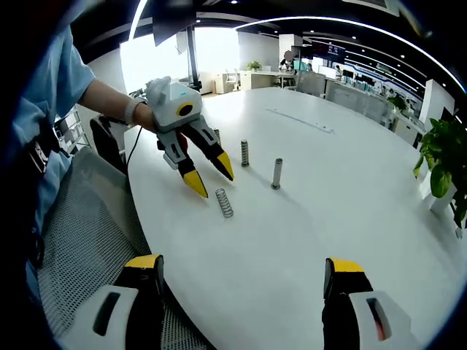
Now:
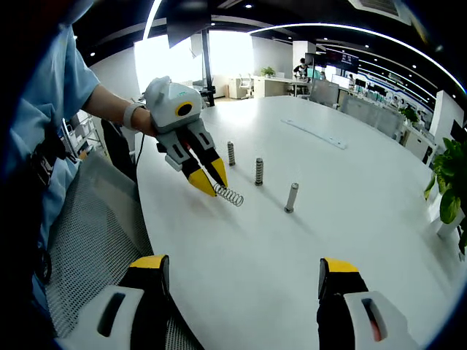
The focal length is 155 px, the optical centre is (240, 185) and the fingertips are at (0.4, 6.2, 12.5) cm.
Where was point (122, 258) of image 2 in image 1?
[114, 248]
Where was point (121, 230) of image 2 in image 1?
[113, 221]
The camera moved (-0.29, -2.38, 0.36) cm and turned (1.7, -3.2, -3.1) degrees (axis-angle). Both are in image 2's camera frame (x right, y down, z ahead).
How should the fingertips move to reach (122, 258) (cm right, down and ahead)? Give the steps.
Match in image 1: (114, 248)
Lens distortion: too large to triangulate
Depth by eye ≈ 17.6 cm
Right of the camera ≈ -19.0 cm
Down from the camera ≈ 11.8 cm
From the fingertips = (right, down, depth) − fingertips = (-19.0, 11.8, 17.6) − (0.4, 6.2, 12.5) = (-19.4, 5.6, 5.1) cm
Is that point where the fingertips would close? no
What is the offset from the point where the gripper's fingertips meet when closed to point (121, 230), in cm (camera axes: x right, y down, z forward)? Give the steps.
Match in image 1: (113, 221)
Lens distortion: too large to triangulate
Depth by eye ≈ 22.6 cm
Right of the camera ≈ -23.1 cm
Down from the camera ≈ 8.6 cm
From the fingertips = (right, down, depth) − fingertips = (-23.1, 8.6, 22.6) − (0.4, 6.2, 12.5) = (-23.5, 2.4, 10.1) cm
Is that point where the fingertips would close? no
